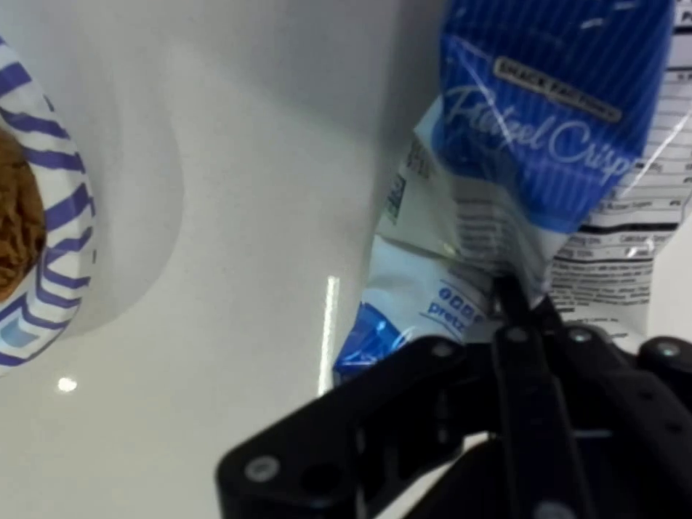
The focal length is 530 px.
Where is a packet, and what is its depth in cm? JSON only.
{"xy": [548, 182], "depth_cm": 12.3}
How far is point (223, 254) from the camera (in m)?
0.207
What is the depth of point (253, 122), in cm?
18.5
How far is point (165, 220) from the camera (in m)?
0.198
